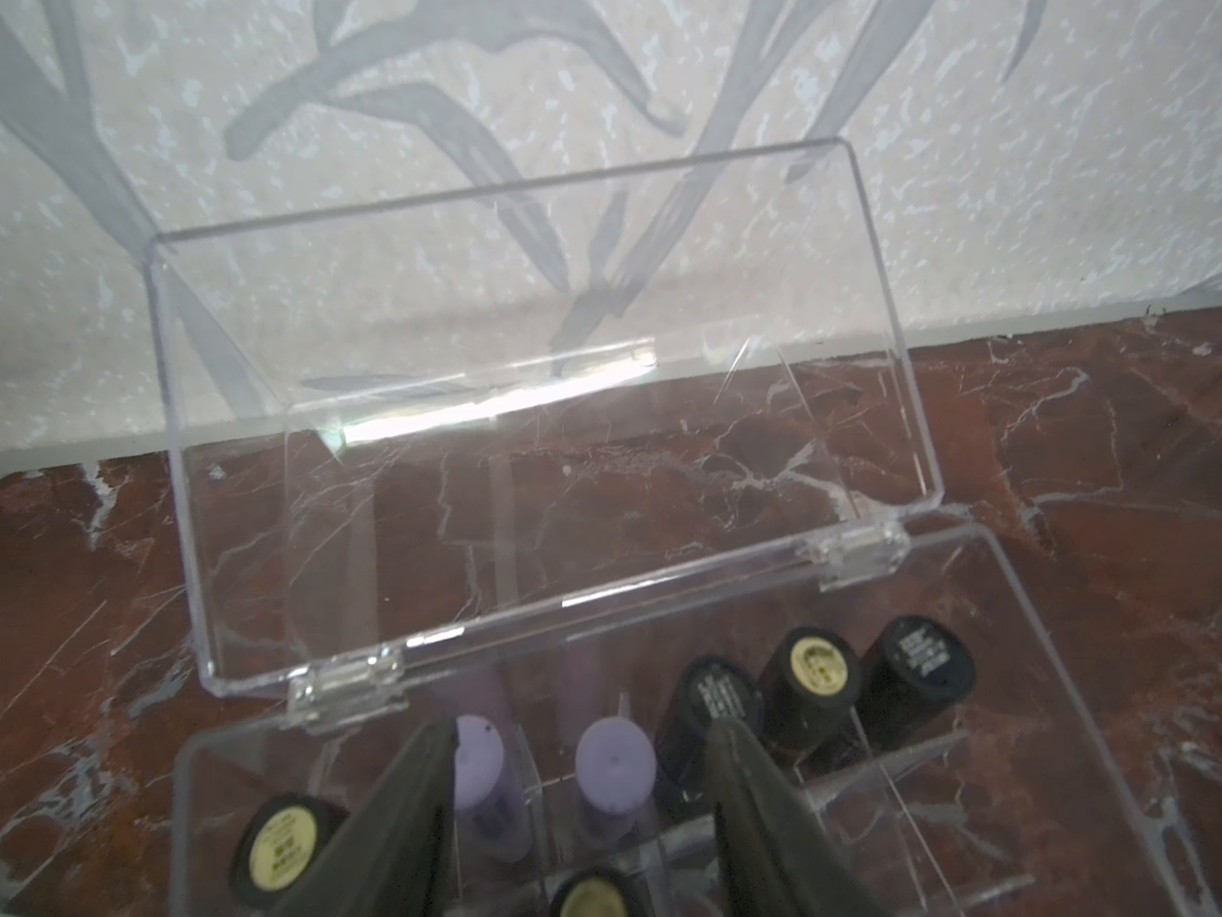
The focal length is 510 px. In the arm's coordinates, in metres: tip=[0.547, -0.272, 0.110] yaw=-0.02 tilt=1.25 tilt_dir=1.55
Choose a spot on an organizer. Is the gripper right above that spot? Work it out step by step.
Organizer: pixel (554, 450)
Where the gripper would land: (580, 771)
Offset right in the picture: about -0.014 m
Offset up in the picture: about 0.166 m
Picture right, in the arm's axes = (cos(yaw), sin(yaw)) = (cos(-0.02), sin(-0.02)) = (1.000, -0.020)
Picture up, in the arm's axes = (-sin(yaw), cos(yaw)) = (0.020, 1.000)
Move = offset right * picture right + offset up * picture up = -0.014 * (1.000, -0.020) + 0.166 * (0.020, 1.000) = (-0.011, 0.166) m
Target = tip + move = (0.547, -0.272) + (-0.011, 0.166) = (0.536, -0.106) m
Length of the move = sqrt((-0.011)^2 + 0.166^2) = 0.166 m
Lined up (within 0.02 m)? 0.166 >= 0.02, so no
